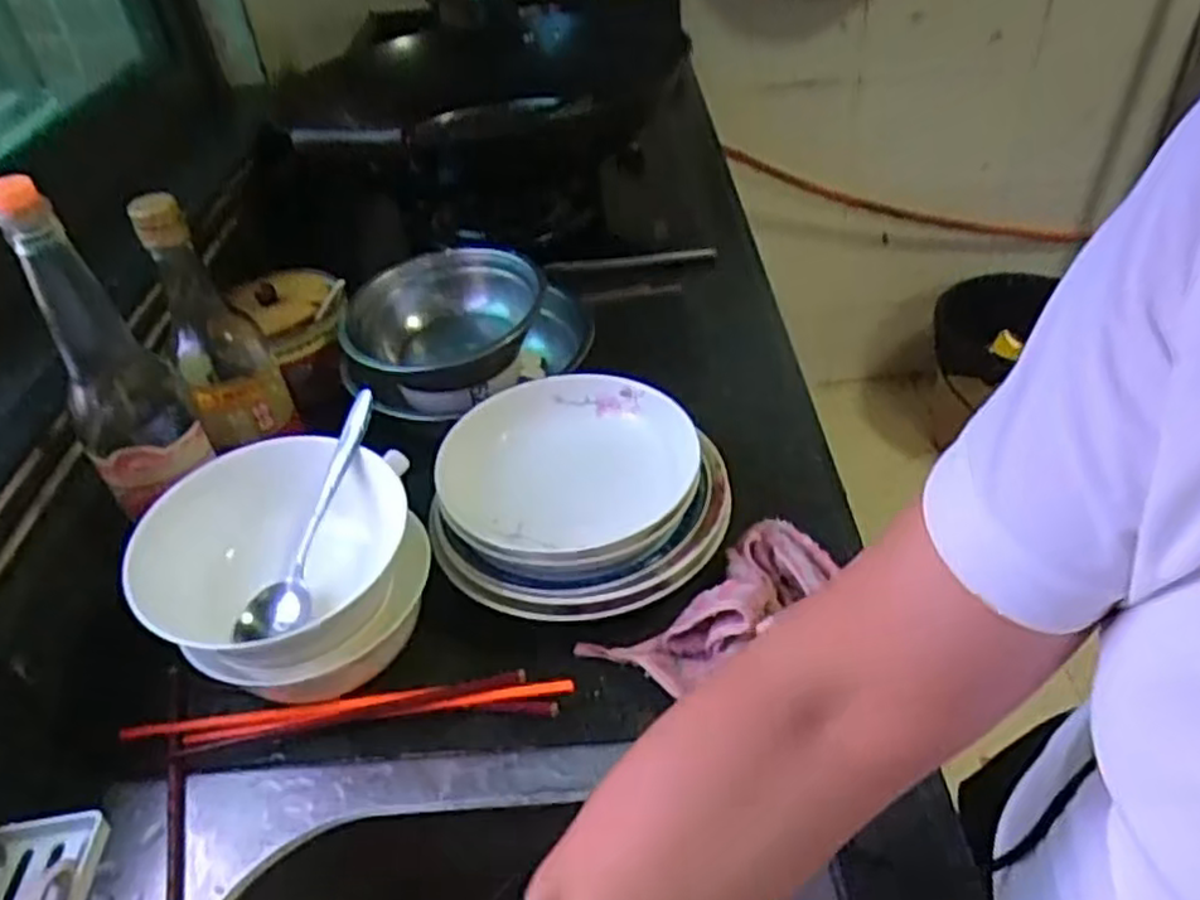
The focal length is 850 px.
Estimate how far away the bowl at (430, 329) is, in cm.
72.1
